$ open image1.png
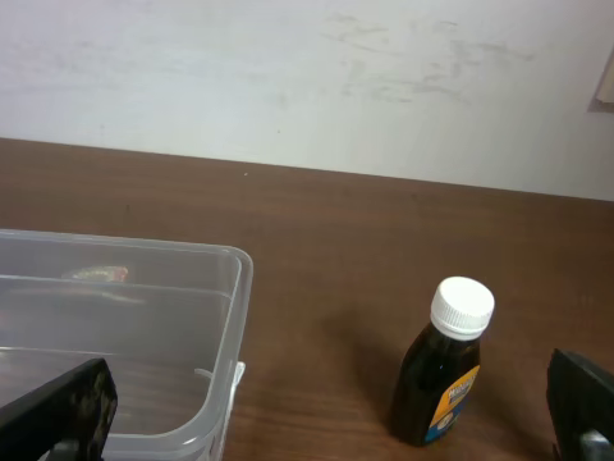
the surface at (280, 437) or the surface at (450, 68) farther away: surface at (450, 68)
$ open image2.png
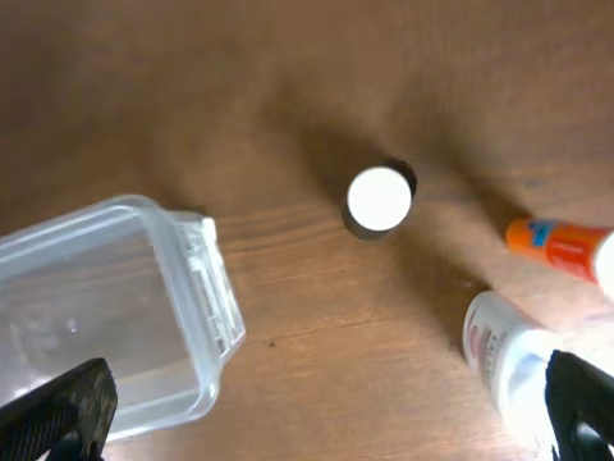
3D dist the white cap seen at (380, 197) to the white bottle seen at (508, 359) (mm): 107
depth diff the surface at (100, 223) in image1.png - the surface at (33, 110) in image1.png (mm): -161
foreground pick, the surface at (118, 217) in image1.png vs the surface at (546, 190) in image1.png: surface at (118, 217) in image1.png
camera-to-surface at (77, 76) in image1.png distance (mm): 584
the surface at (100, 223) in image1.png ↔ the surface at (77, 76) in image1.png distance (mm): 266
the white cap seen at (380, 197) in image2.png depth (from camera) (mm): 197
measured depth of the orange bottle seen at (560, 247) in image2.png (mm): 205
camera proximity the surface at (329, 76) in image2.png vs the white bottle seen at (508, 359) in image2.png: white bottle seen at (508, 359) in image2.png
